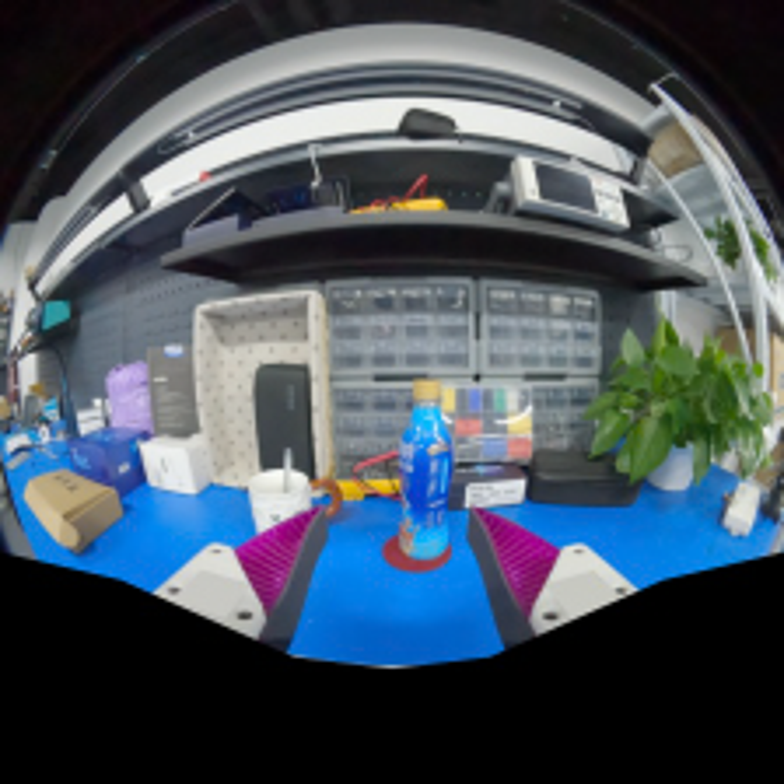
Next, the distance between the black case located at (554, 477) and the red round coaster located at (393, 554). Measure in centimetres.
27.1 centimeters

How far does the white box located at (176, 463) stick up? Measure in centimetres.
9.0 centimeters

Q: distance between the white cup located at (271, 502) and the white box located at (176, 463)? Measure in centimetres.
29.3 centimeters

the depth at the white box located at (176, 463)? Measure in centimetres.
44.9 centimeters

